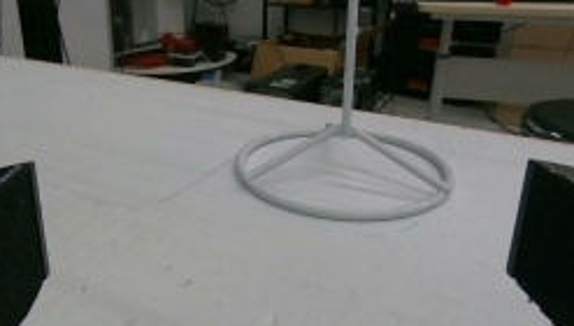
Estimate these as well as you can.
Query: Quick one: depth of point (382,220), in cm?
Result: around 28 centimeters
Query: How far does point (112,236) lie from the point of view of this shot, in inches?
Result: around 10 inches
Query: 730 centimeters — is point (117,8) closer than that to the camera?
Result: yes
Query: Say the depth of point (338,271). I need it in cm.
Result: around 23 centimeters
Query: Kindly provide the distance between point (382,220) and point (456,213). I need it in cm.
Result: around 4 centimeters
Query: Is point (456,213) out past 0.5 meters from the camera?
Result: no
